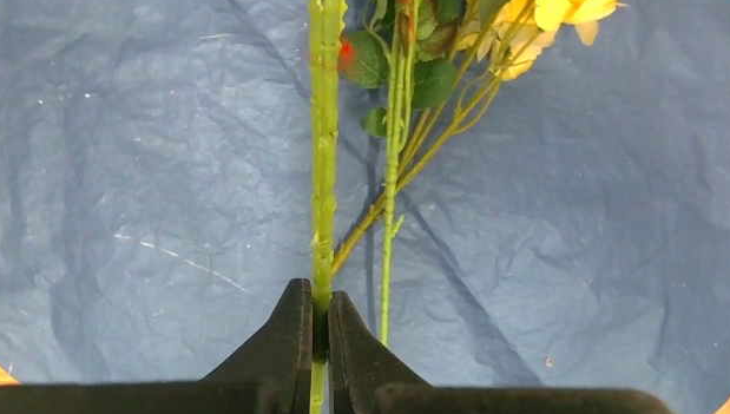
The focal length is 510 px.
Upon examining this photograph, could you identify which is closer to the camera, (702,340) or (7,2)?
(7,2)

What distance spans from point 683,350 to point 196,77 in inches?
15.11

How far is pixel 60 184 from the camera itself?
30.1cm

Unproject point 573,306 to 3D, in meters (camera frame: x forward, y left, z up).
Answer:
(0.365, -0.147, -0.070)

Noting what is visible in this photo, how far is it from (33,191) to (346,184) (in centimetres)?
19.5

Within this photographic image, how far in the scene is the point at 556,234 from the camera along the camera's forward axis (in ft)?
1.171

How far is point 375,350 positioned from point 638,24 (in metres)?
0.348

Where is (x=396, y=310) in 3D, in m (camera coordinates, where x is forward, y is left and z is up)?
(0.350, -0.021, -0.072)

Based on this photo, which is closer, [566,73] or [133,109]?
[133,109]

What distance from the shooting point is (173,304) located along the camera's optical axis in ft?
1.058

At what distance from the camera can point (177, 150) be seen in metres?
0.312

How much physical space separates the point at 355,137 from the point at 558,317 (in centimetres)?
19.3

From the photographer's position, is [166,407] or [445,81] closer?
[166,407]

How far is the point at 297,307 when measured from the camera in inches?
4.70

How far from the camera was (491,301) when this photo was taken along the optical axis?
36.0cm

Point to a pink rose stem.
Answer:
(326,124)

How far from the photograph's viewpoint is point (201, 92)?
0.310 meters

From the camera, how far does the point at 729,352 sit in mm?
378
